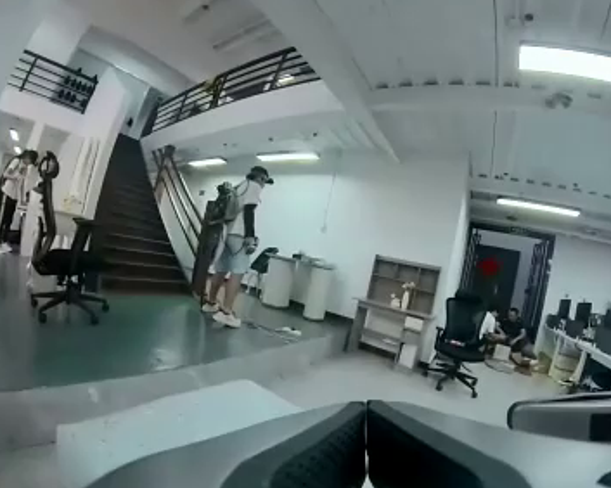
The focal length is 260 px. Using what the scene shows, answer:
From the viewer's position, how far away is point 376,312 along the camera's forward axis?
123.31 inches

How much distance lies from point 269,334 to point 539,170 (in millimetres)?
3807

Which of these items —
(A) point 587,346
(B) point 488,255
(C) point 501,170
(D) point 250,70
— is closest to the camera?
(A) point 587,346

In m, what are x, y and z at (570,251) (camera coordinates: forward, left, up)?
(3.420, -4.985, 0.004)

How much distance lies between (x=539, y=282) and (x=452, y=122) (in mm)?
3957

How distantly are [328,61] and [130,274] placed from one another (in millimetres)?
3050

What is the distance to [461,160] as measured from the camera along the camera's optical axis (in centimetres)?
293.5

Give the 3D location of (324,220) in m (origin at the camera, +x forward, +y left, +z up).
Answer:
(3.907, -0.276, 0.352)

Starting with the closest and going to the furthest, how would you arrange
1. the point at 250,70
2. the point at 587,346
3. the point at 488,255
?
the point at 587,346
the point at 250,70
the point at 488,255

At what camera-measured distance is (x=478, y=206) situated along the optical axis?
4.052 m

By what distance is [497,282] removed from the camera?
15.060ft

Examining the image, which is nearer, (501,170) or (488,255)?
(501,170)

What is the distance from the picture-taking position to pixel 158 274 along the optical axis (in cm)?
328.3

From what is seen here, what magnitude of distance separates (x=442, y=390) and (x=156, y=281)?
351.4 centimetres

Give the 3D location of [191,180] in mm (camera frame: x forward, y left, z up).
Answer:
(6179, 2722, 1511)

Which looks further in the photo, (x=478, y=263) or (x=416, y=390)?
(x=478, y=263)

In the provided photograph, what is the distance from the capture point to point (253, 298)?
394.7 cm

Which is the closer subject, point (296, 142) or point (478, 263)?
point (296, 142)

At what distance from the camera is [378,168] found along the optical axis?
3586 mm

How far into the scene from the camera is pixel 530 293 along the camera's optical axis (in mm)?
3939

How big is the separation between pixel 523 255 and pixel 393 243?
3589 mm

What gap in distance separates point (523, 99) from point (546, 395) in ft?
10.840

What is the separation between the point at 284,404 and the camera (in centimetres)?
63.8
